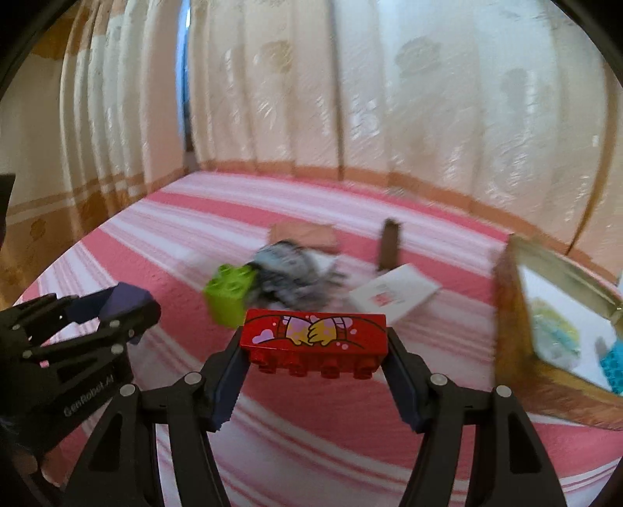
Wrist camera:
**How far into the scene is the spot at pixel [223, 309], counting from the camera in cm?**
16.4

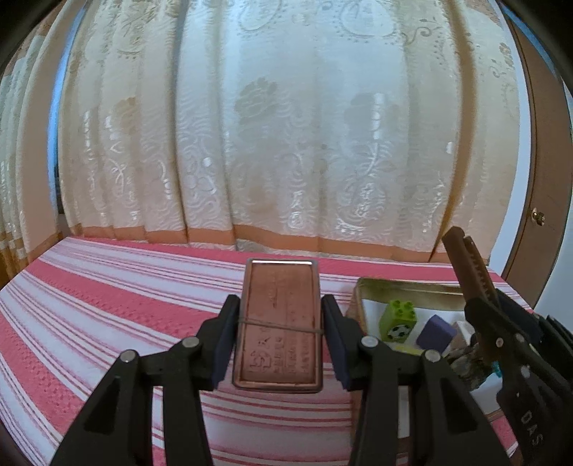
**How far into the scene is the spot at pixel [164, 124], counting from the camera in cm?**
28.0

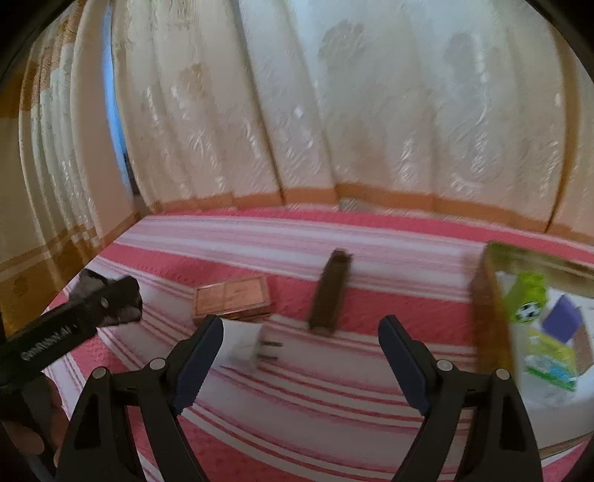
**How far into the scene is the spot at pixel [381, 121], counting from the camera in cm?**
25.7

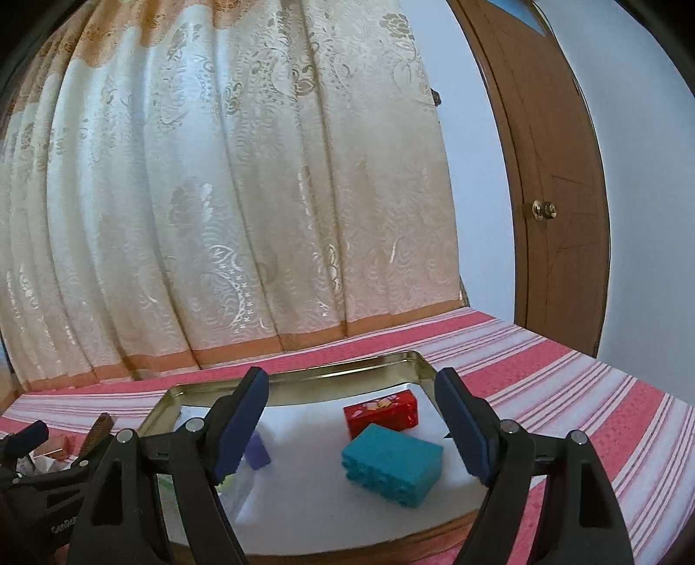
**How far into the scene is the spot at pixel [370, 504], counting from the camera in cm?**
14.9

